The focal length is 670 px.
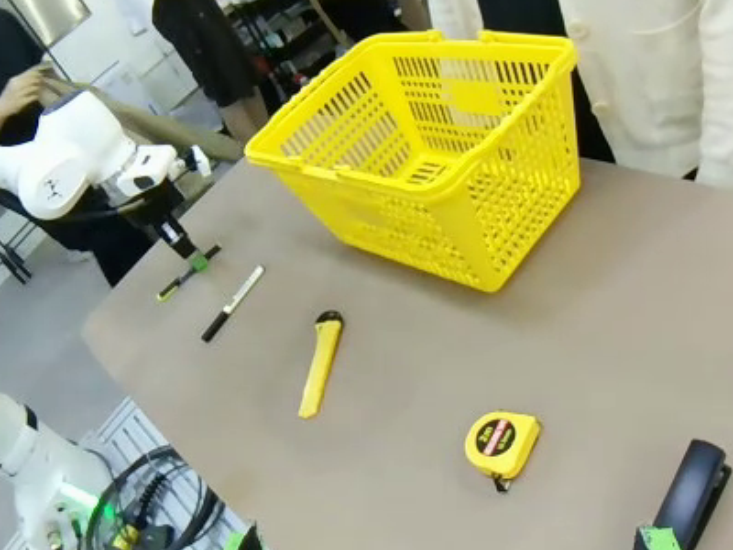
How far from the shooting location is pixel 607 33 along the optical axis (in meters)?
0.67

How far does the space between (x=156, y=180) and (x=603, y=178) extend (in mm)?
582

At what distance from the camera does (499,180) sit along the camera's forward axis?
0.63 m

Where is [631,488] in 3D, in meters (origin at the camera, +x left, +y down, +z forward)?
(-0.218, 0.175, 0.503)

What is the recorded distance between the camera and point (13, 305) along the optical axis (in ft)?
12.51

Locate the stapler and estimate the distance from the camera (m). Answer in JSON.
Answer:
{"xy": [695, 495], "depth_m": 0.416}

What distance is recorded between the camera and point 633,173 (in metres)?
0.75

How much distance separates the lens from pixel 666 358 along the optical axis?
571 mm

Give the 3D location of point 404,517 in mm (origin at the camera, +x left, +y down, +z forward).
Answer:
(-34, 237, 624)

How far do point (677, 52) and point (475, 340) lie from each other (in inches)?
15.53

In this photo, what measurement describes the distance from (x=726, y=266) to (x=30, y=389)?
10.072ft

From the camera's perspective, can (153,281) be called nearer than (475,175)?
No

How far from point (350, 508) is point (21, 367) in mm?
3017

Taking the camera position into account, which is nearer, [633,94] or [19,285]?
[633,94]

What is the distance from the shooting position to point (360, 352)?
820mm

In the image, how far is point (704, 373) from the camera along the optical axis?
1.758 ft

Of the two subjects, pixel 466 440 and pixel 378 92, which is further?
pixel 378 92

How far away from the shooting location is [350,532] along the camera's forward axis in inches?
25.47
